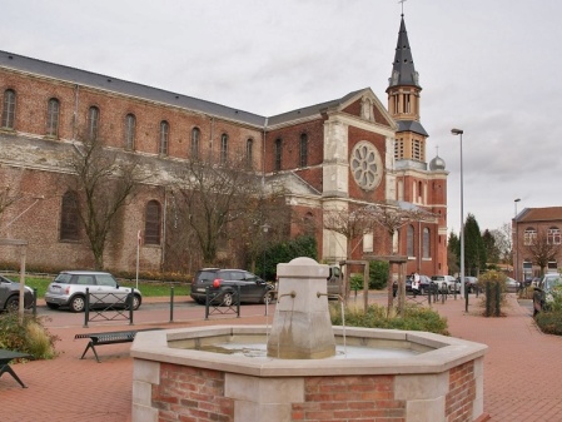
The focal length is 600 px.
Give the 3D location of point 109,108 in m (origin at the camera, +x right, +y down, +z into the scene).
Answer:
(-11.39, -6.82, 39.83)

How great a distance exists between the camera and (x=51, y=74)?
1485 inches

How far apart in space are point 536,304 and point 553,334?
7.44m

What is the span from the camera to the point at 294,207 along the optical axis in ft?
136

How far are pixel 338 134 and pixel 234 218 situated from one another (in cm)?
1344

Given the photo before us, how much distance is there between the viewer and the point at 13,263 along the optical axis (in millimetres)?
29335

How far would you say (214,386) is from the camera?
5705 millimetres

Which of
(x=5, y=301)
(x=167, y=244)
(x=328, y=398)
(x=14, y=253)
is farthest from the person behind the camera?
(x=167, y=244)

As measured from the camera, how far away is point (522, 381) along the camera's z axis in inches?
388

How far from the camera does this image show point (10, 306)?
17.6m

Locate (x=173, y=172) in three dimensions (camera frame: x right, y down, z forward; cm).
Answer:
(-681, -245, 3804)

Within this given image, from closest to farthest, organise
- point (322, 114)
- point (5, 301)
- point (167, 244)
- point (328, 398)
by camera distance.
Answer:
point (328, 398)
point (5, 301)
point (167, 244)
point (322, 114)

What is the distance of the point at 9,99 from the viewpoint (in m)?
35.3

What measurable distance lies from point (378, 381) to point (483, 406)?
2.94 meters

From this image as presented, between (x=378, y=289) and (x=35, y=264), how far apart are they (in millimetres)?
23841

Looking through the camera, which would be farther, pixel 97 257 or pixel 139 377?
pixel 97 257

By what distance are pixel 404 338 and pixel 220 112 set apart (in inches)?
1631

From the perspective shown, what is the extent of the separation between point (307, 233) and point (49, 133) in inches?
701

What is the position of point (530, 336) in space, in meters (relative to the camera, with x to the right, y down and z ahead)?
(6.69, 3.36, 16.40)

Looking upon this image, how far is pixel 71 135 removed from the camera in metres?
37.5

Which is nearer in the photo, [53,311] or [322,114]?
[53,311]

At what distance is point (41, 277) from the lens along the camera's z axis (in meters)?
29.3
